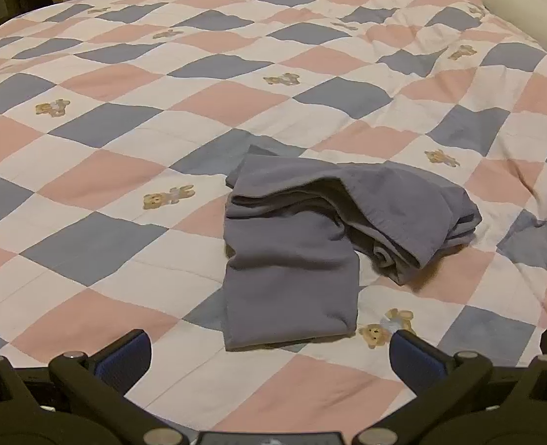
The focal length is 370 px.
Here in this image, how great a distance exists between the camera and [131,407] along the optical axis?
0.069 metres

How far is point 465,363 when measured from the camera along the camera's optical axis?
0.079m

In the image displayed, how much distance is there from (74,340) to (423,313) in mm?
435

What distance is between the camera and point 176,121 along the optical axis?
0.624 meters

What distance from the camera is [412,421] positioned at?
6.0cm

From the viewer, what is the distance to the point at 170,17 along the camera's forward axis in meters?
0.884

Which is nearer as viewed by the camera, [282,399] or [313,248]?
[282,399]

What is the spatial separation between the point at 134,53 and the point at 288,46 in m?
0.363

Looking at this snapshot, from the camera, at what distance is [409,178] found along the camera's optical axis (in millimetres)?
484

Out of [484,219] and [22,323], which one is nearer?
[22,323]

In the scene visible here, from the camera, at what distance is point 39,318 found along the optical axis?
38.9 centimetres

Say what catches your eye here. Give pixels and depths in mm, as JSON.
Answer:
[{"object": "grey garment", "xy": [302, 244], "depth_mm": 460}]

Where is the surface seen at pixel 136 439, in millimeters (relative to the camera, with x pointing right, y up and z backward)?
(-27, -41, -58)

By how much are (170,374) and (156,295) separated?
10.2cm

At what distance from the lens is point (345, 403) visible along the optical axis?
0.360m

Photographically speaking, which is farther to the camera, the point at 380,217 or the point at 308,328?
the point at 380,217

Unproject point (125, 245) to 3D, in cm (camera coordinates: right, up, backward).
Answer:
(-20.2, -2.9, -47.3)

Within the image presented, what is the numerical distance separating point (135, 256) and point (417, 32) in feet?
2.986
